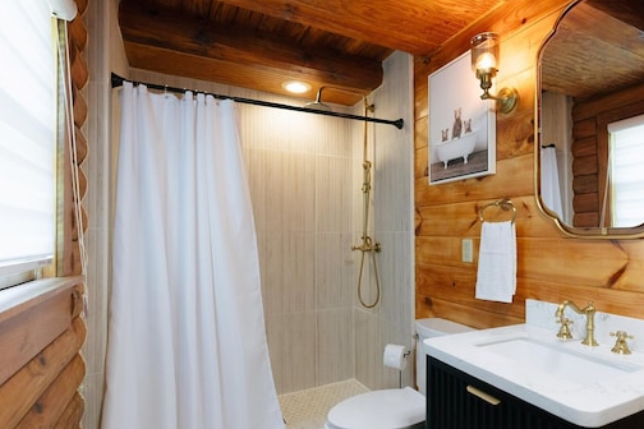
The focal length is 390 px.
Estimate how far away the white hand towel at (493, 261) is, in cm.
160.1
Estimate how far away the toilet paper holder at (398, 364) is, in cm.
203.1
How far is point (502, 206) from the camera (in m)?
1.648
